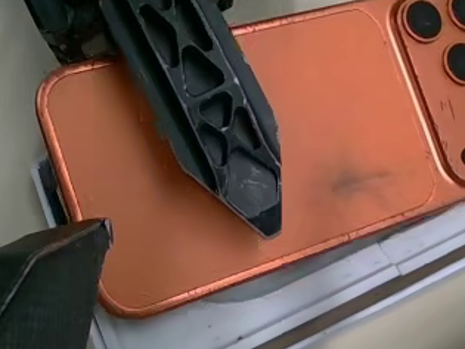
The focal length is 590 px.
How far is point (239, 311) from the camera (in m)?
0.195
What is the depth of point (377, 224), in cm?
19.1
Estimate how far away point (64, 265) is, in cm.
8.1
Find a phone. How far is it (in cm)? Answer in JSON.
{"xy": [394, 95], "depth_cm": 20.2}
